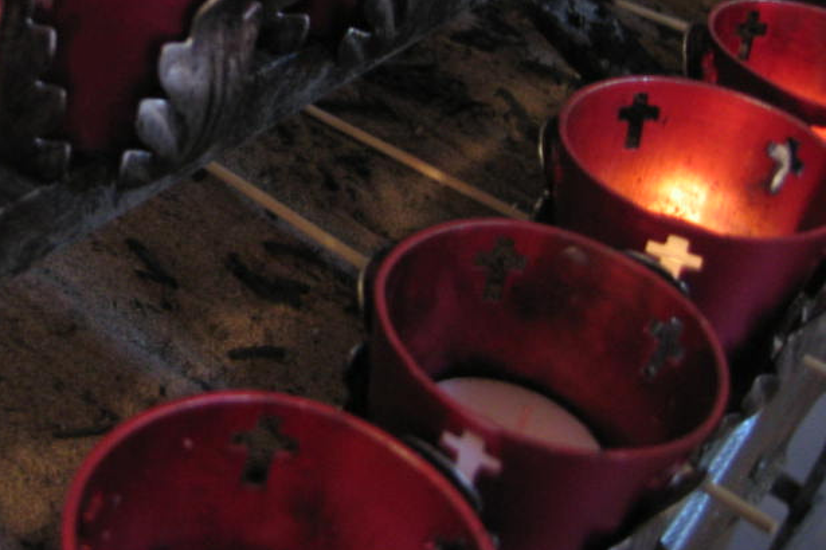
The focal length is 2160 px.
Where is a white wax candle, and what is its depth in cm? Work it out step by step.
Position in the image: (521, 411)
Edge pixels: (439, 381), (599, 446)
Apparent size = sqrt((599 - 439)^2 + (446 - 381)^2) = 173 px
Actual size ≈ 3.6 cm
Distance from the camera = focal length * actual size / apparent size = 2160 * 3.6 / 173 = 44.9 cm
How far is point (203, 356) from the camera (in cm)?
48.4
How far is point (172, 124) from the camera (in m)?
0.41
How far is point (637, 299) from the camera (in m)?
0.43
